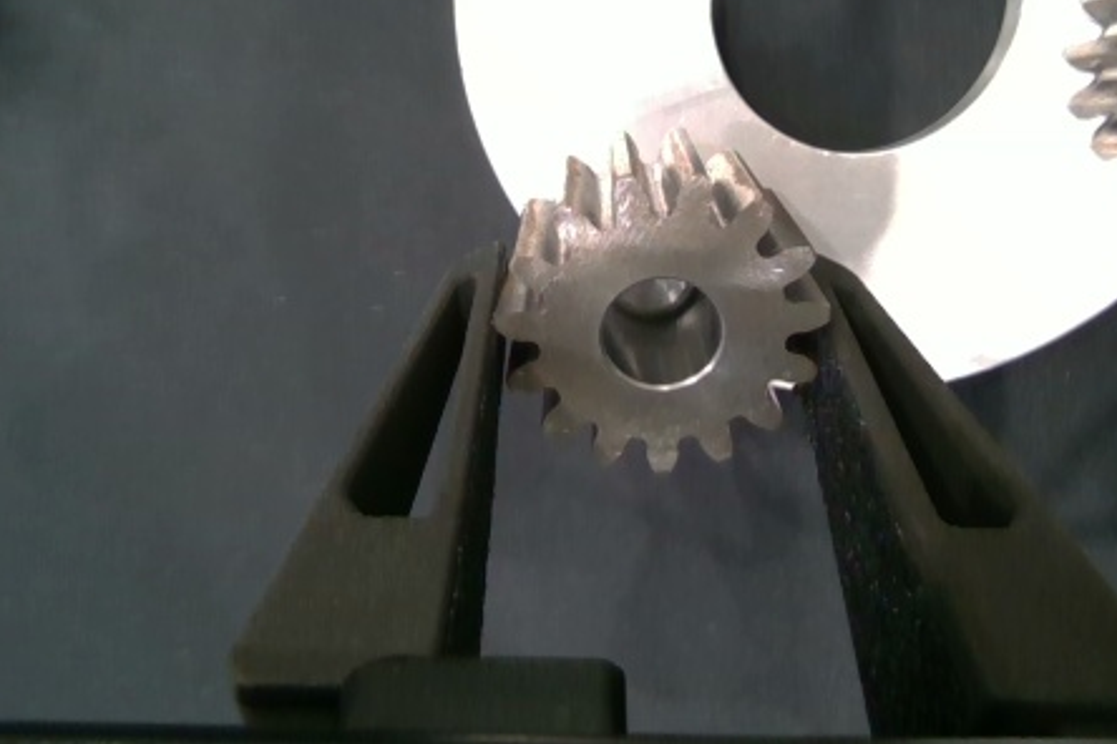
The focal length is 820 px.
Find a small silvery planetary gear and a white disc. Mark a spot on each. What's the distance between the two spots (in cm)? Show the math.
Small silvery planetary gear: at (670, 217), depth: about 9.8 cm
White disc: at (994, 229), depth: about 14.3 cm
Offset across the image: about 6.2 cm
Depth offset = 14.3 - 9.8 = 4.5 cm
Distance = sqrt(offset across the image^2 + depth offset^2) = sqrt(6.2^2 + 4.5^2) = 7.7 cm
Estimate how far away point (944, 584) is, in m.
0.071
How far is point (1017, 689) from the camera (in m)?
0.063
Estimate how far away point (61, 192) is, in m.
0.162
